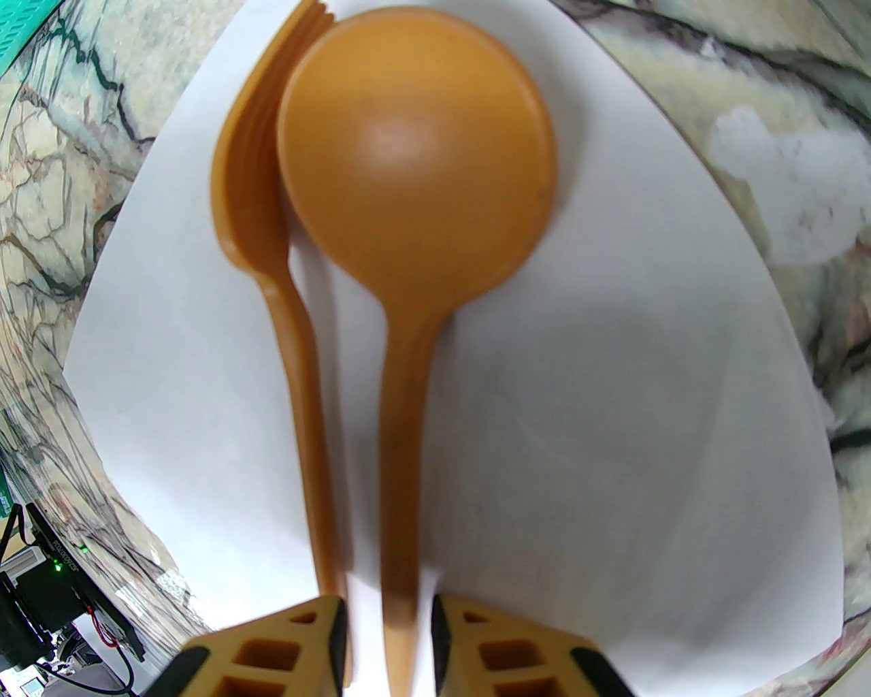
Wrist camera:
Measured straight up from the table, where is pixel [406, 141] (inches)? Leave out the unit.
0.6
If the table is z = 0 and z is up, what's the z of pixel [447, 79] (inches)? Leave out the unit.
0.7
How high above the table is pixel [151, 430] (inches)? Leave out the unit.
0.0
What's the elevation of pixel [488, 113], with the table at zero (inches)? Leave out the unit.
0.6
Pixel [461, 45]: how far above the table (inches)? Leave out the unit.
0.7
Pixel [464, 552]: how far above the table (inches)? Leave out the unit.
0.0
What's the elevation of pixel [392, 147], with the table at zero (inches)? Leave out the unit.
0.6
